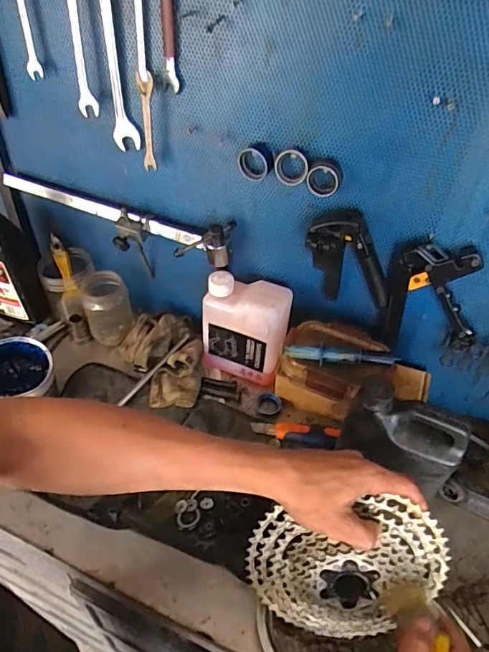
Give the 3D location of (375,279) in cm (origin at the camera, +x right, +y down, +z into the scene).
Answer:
(17.0, -6.0, 57.7)

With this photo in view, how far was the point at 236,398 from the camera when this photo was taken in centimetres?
69.9

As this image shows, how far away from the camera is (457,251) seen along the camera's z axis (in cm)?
52.8

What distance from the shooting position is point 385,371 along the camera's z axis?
57.8 cm

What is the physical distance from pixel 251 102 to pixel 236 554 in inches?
20.97

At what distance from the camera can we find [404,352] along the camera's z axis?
65.0 cm

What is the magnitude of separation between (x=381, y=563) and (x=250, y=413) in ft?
1.008

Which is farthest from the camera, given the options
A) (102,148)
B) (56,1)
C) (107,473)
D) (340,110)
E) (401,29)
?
(102,148)

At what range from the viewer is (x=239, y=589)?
0.521 meters

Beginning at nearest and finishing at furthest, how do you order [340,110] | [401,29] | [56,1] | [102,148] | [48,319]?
[401,29], [340,110], [56,1], [102,148], [48,319]

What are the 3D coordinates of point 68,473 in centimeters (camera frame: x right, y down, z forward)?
(-14.7, 12.3, 37.0)

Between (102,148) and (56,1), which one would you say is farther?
(102,148)

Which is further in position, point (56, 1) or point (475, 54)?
point (56, 1)

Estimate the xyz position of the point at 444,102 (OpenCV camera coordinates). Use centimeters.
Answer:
(19.8, -22.1, 44.0)

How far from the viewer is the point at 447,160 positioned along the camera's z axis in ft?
1.568

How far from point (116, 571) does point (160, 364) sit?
29.4cm

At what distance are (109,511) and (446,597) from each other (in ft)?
1.369

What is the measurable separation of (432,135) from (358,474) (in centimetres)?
35.2

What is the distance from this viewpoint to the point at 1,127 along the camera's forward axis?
66.9 centimetres

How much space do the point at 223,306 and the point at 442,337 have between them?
0.311 metres

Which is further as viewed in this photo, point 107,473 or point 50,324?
point 50,324

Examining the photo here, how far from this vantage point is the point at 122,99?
1.930 feet

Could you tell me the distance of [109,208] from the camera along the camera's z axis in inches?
25.82
